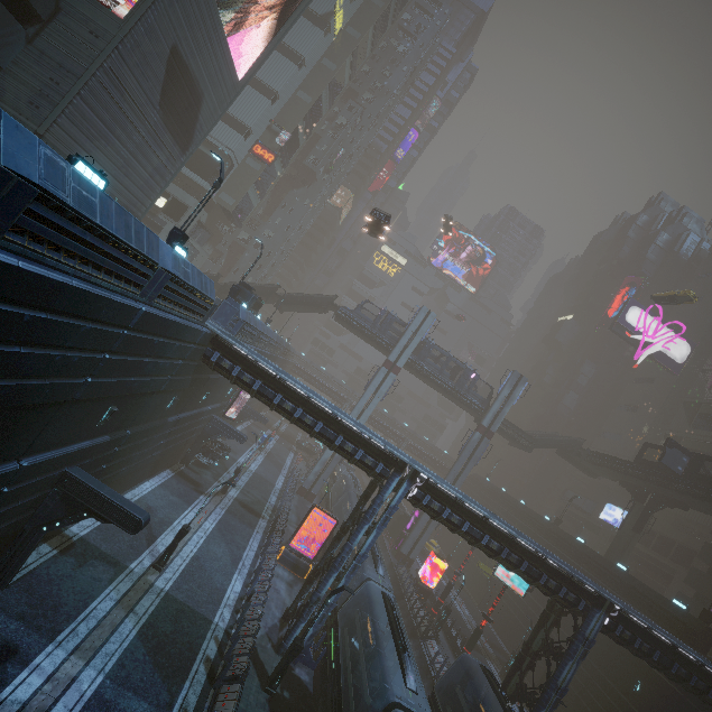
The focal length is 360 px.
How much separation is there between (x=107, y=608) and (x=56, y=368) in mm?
12175

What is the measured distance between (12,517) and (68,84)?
1886cm

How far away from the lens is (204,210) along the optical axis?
1933 inches

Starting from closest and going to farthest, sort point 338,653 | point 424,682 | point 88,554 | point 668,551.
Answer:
point 88,554
point 338,653
point 424,682
point 668,551

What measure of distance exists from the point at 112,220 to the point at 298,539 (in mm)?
29303

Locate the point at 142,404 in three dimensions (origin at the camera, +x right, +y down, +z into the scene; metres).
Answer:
(-10.07, 2.28, 16.92)

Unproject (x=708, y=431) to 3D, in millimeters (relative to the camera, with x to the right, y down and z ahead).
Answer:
(49628, 10610, 50764)

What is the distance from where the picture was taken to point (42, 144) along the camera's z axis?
699 centimetres

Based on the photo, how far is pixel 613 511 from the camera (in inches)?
2159

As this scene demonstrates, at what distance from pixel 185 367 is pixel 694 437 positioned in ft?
219

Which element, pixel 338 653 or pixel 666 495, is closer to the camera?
pixel 338 653

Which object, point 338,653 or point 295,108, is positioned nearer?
point 338,653

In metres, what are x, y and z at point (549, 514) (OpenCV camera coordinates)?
(35.38, 28.90, 65.69)

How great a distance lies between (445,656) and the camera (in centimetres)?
2943

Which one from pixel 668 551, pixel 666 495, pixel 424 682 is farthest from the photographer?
pixel 668 551

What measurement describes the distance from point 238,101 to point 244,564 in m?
51.9

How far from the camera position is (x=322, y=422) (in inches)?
778

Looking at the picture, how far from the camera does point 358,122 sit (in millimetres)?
67629

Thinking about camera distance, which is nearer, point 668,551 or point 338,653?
point 338,653

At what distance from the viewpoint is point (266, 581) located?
22.5m

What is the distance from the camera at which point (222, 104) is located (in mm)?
25967

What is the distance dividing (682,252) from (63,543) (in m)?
109

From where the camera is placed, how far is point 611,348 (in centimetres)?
7832
